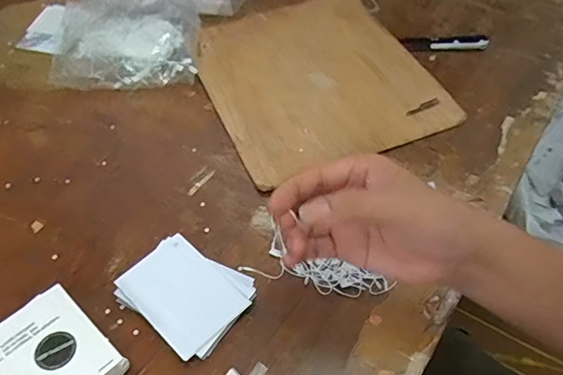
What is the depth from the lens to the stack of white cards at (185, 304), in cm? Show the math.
Edge pixels: (143, 258), (225, 334)
Physical span across the view: about 9.7 cm
Apparent span = sqrt((225 - 143)^2 + (334 - 258)^2) = 112 px
Focal length: about 460 px
Depth = focal length * physical span / apparent span = 460 * 9.7 / 112 = 39.8 cm
